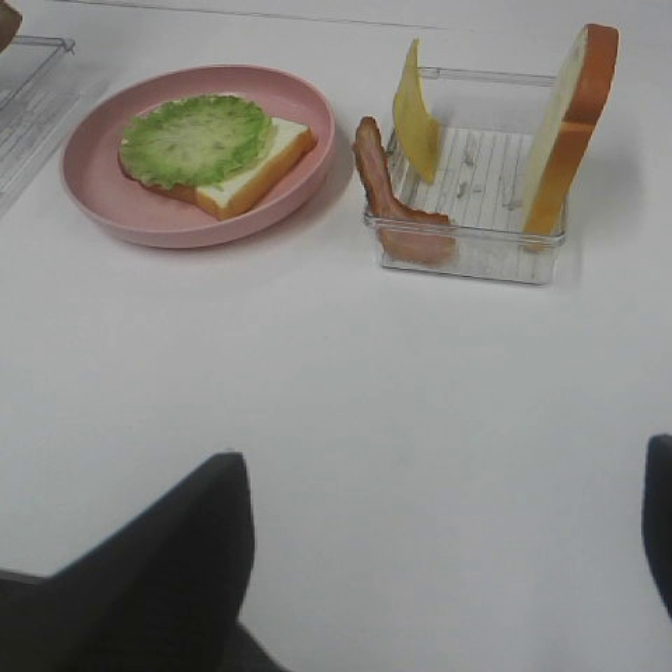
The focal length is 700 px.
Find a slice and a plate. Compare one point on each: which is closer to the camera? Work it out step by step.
Slice: at (581, 87), depth ≈ 41.1 cm
Plate: at (139, 216), depth ≈ 51.6 cm
Depths: 41.1 < 51.6
Closer to the camera: slice
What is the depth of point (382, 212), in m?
0.461
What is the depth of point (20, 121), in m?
0.602
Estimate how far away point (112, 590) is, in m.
0.077
